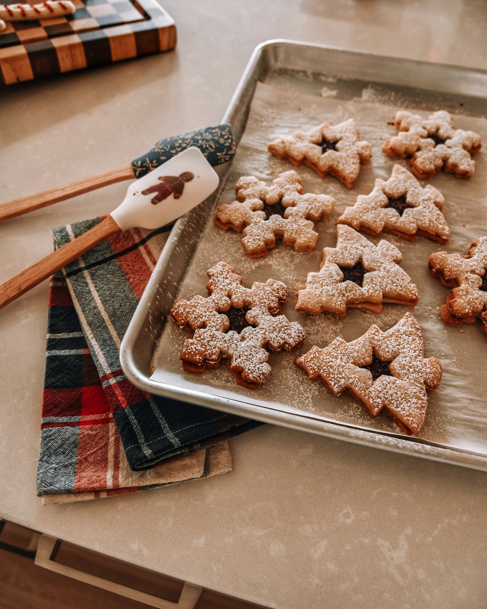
From the plaid kitchen towel at column 108, row 387 to the linzer cookie at column 380, row 371 it is 170 mm.
Measured across, the linzer cookie at column 380, row 371 comes to 67 mm.
